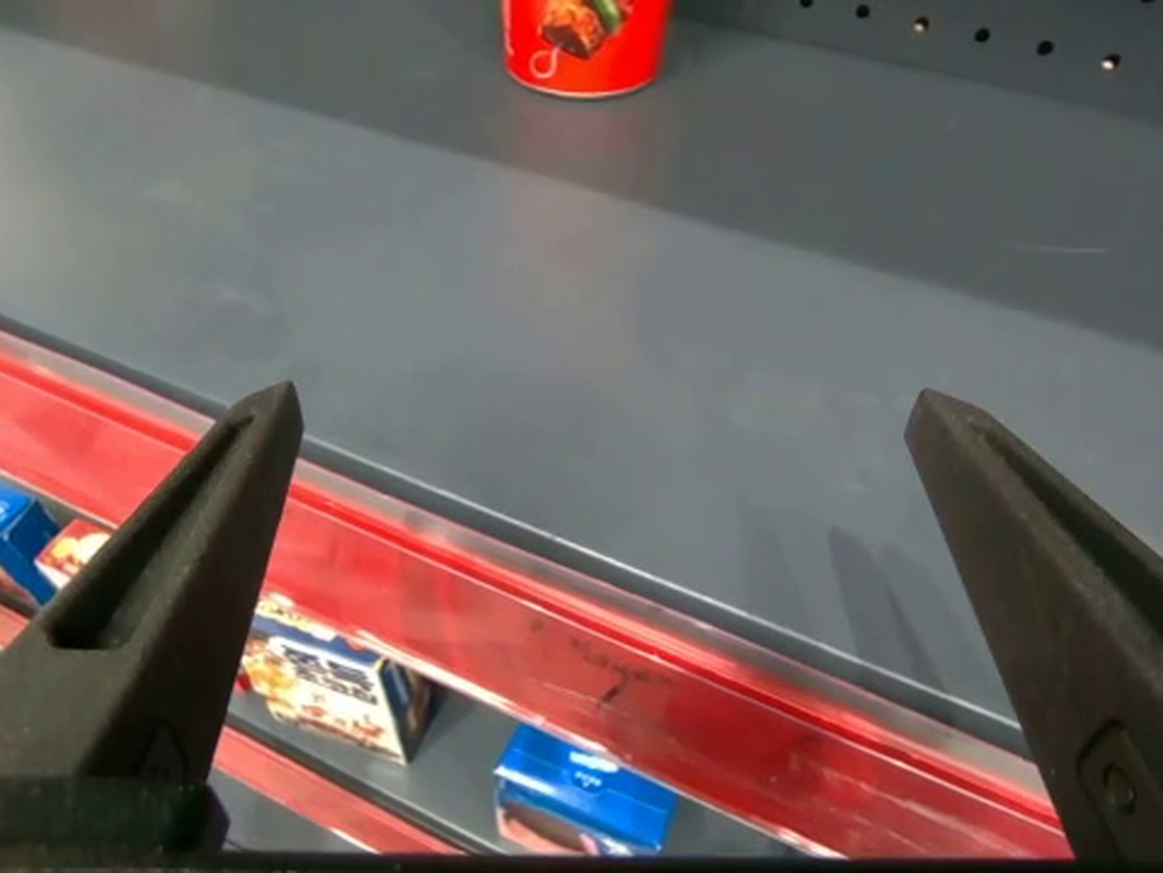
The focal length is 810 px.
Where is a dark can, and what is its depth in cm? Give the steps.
Pixel: (582, 44)
Edge pixels: (507, 48), (662, 48)
Apparent size = 662 - 507 = 155 px
Physical size ~ 6.0 cm
Depth = focal length * physical size / apparent size = 810 * 6.0 / 155 = 31.4 cm
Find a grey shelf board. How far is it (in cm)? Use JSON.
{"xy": [614, 306], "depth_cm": 23.4}
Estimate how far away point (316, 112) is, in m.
0.287
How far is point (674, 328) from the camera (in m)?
0.229
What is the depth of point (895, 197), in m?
0.271
